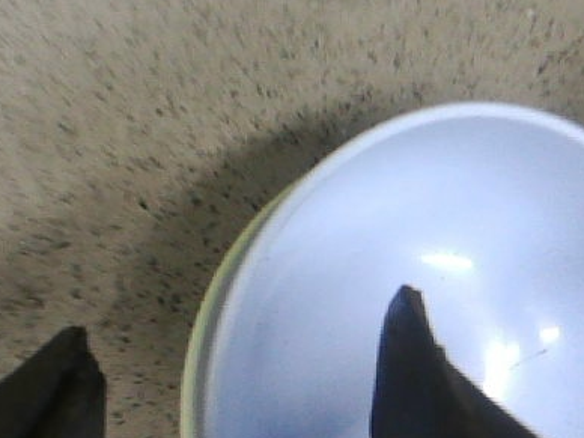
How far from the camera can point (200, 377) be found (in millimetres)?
159

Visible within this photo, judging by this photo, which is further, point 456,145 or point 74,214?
point 74,214

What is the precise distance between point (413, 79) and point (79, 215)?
0.382ft

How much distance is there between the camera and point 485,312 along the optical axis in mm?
226

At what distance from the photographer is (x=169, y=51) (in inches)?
9.02

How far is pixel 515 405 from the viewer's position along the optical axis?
8.69 inches

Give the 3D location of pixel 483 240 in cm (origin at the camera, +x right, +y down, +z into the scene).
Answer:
(5.4, 0.6, 21.4)

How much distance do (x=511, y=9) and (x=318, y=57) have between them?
0.234 feet

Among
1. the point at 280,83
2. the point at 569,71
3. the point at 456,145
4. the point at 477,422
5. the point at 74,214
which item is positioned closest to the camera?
the point at 477,422

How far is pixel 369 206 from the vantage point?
8.05 inches

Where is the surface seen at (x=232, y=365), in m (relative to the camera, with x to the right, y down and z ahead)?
(-0.014, 0.035, 0.176)

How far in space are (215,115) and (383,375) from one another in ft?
0.410

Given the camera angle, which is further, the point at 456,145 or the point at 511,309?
the point at 511,309

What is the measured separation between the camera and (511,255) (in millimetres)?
212

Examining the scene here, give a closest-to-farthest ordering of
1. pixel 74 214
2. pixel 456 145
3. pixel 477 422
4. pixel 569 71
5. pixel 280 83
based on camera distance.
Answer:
pixel 477 422
pixel 456 145
pixel 74 214
pixel 280 83
pixel 569 71

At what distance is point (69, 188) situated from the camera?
0.707ft

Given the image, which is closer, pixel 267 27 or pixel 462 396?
pixel 462 396

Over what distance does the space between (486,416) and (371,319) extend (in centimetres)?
12.2

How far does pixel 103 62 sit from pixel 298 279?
0.297 feet

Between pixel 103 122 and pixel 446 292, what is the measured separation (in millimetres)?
115

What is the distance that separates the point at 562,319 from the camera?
0.691 feet

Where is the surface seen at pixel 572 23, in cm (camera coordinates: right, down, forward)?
(9.7, -6.8, 26.2)

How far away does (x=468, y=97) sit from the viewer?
0.817 feet
